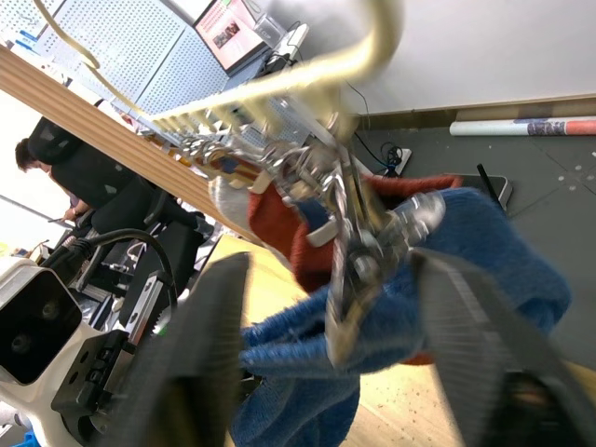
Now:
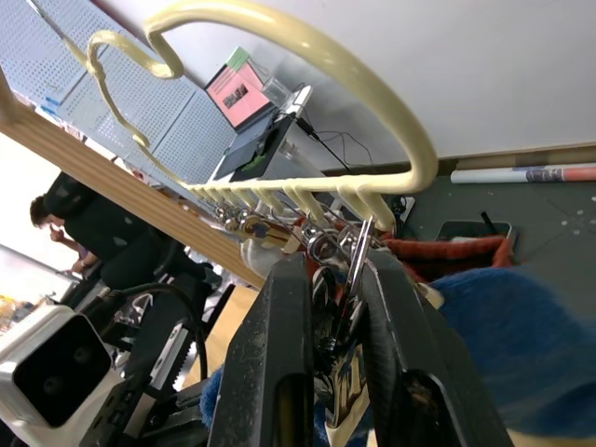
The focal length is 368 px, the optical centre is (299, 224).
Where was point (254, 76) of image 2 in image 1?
[246, 12]
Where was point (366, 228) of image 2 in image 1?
moved
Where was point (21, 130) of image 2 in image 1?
out of view
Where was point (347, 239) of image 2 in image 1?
moved
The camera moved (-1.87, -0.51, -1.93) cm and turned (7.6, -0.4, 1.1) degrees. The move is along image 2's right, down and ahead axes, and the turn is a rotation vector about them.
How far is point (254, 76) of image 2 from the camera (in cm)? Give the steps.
In image 1: (246, 12)
Lens distortion: small
Corrected for the turn = (246, 12) rotated by (-7.6, 0.4, -1.1) degrees = (249, 74)
Disparity in x = 249 - 254 = -5 px, too small to triangulate
Depth ≈ 134.6 cm
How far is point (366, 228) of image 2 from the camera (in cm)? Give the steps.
In image 1: it moved, so can't triangulate
Depth ≈ 9.7 cm
